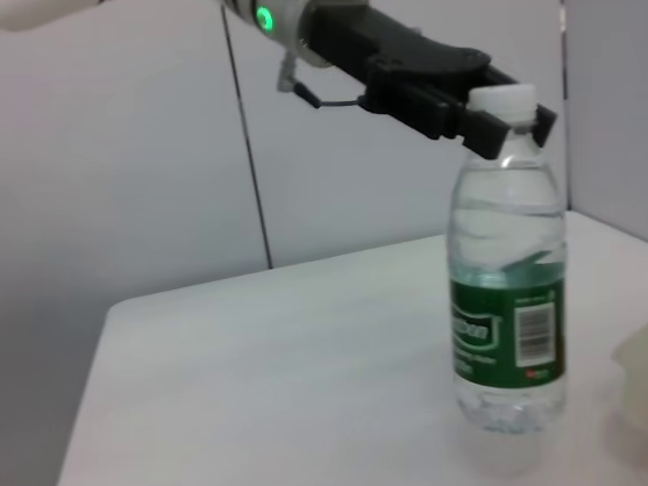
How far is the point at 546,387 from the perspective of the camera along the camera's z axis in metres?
0.397

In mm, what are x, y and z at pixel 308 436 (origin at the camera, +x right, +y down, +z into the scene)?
(-11, 141, 516)

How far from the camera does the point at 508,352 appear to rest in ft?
1.280

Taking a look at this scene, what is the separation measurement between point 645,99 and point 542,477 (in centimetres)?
45.6

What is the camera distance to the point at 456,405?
1.719 ft

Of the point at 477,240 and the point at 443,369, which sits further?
the point at 443,369

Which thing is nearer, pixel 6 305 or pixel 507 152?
pixel 507 152

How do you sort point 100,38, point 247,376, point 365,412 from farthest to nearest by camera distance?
point 100,38, point 247,376, point 365,412

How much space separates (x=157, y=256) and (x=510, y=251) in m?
0.560

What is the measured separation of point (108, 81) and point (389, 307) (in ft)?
1.291

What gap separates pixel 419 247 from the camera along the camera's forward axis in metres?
0.871

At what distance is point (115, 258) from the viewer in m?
0.842

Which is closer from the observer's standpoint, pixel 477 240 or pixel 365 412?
pixel 477 240

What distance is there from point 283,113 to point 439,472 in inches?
19.48

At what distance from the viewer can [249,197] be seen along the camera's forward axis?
0.850 m

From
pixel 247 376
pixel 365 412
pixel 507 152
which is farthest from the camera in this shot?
pixel 247 376

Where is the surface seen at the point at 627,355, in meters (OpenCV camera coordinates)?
(0.193, 0.072, 0.447)

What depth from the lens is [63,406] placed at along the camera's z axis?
88.1 centimetres

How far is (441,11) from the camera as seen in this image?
2.696 feet

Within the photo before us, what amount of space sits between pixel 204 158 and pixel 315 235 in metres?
0.166

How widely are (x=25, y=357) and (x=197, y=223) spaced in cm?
25.8

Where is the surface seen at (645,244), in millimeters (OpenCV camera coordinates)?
(351, 2, 766)

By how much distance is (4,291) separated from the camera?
32.59 inches
